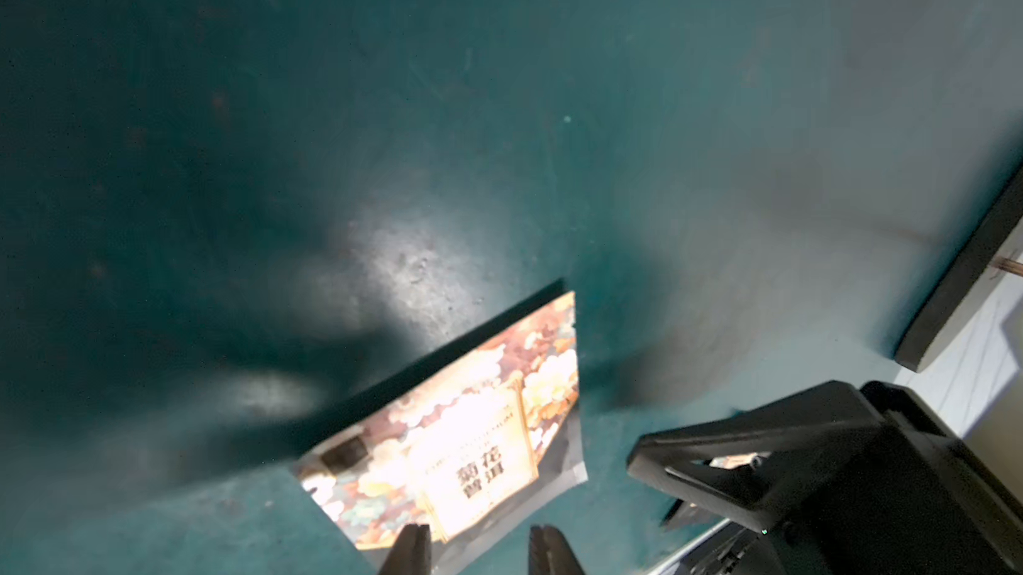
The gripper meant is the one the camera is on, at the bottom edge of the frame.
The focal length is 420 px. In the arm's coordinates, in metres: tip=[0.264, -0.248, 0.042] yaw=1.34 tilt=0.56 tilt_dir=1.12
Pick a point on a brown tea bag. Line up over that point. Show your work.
Brown tea bag: at (459, 444)
Going straight down, the gripper lands at: (424, 450)
Error right in the picture ≈ 0.010 m
Error up in the picture ≈ -0.005 m
Picture right, in the arm's axes = (cos(yaw), sin(yaw)) = (cos(1.34), sin(1.34)) = (0.229, 0.973)
Picture up, in the arm's axes = (-sin(yaw), cos(yaw)) = (-0.973, 0.229)
Move = error right * picture right + error up * picture up = 0.010 * (0.229, 0.973) + (-0.005) * (-0.973, 0.229) = (0.007, 0.009) m
Goal = tip + move = (0.264, -0.248) + (0.007, 0.009) = (0.271, -0.239) m
Length of the move = sqrt(0.007^2 + 0.009^2) = 0.011 m
Lined up before the move (within 0.02 m)? 0.011 < 0.02, so yes
